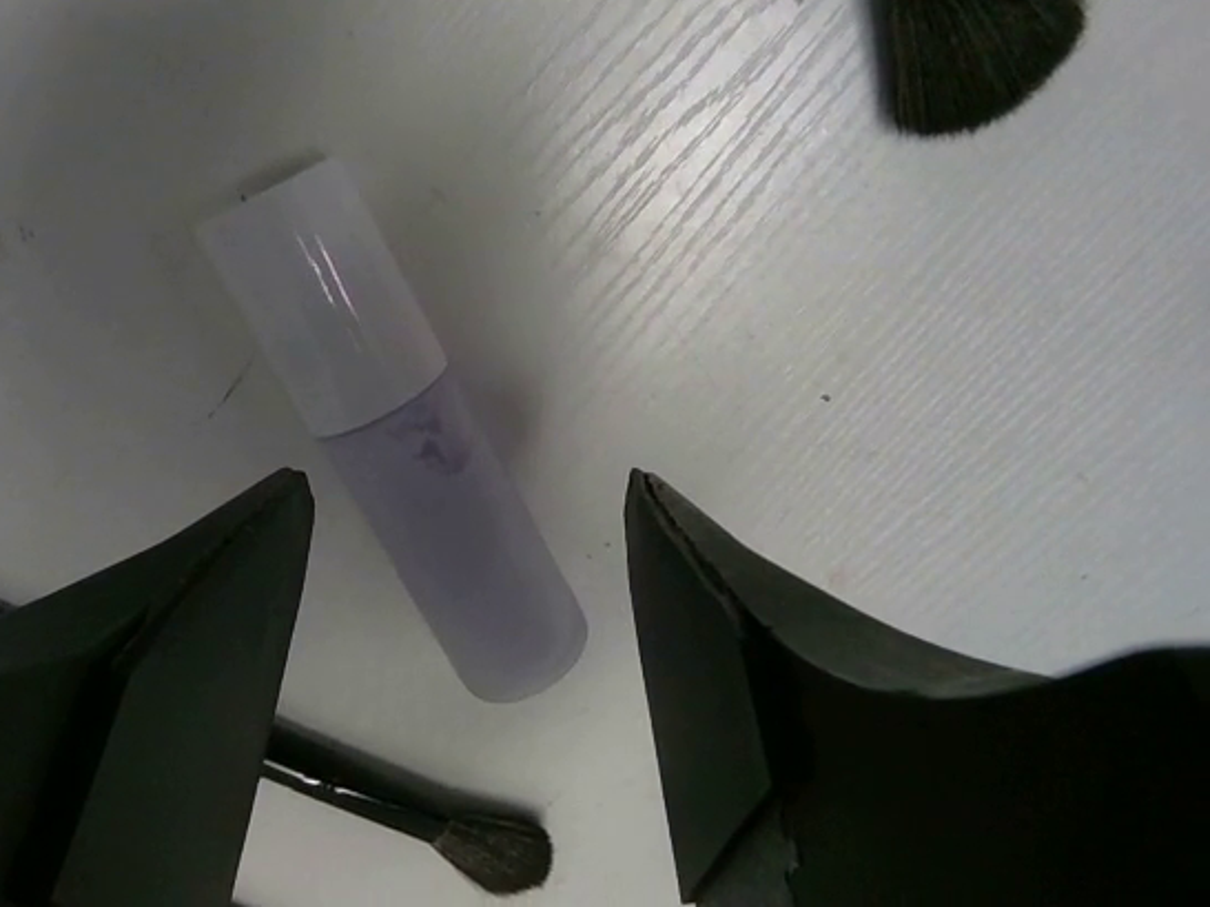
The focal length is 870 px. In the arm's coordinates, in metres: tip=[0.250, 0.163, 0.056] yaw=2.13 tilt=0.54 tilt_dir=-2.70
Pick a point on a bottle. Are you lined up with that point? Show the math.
Bottle: at (306, 265)
Going straight down, the gripper lands at: (461, 426)
Gap right in the picture: about -0.030 m
Gap up in the picture: about 0.029 m
Picture right, in the arm's axes = (cos(yaw), sin(yaw)) = (cos(2.13), sin(2.13)) = (-0.531, 0.848)
Picture up, in the arm's axes = (-sin(yaw), cos(yaw)) = (-0.848, -0.531)
Move = gap right * picture right + gap up * picture up = -0.030 * (-0.531, 0.848) + 0.029 * (-0.848, -0.531) = (-0.009, -0.041) m
Goal = tip + move = (0.250, 0.163) + (-0.009, -0.041) = (0.241, 0.122) m
Distance to move = sqrt((-0.009)^2 + (-0.041)^2) = 0.042 m
Lined up (within 0.02 m)? 0.042 >= 0.02, so no
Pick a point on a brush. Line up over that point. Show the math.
Brush: at (497, 850)
Going straight down, the gripper lands at: (461, 426)
Gap right in the picture: about 0.010 m
Gap up in the picture: about -0.129 m
Picture right, in the arm's axes = (cos(yaw), sin(yaw)) = (cos(2.13), sin(2.13)) = (-0.531, 0.848)
Picture up, in the arm's axes = (-sin(yaw), cos(yaw)) = (-0.848, -0.531)
Move = gap right * picture right + gap up * picture up = 0.010 * (-0.531, 0.848) + (-0.129) * (-0.848, -0.531) = (0.104, 0.077) m
Goal = tip + move = (0.250, 0.163) + (0.104, 0.077) = (0.354, 0.240) m
Distance to move = sqrt(0.104^2 + 0.077^2) = 0.129 m
Lined up before the move (within 0.02 m)? 0.129 >= 0.02, so no
